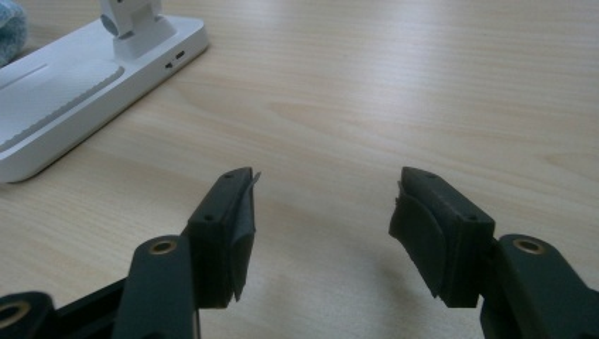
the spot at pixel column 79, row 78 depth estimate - 0.20 m
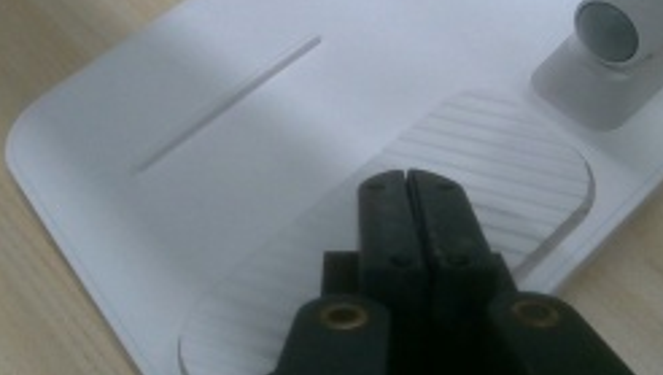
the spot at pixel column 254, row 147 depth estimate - 0.14 m
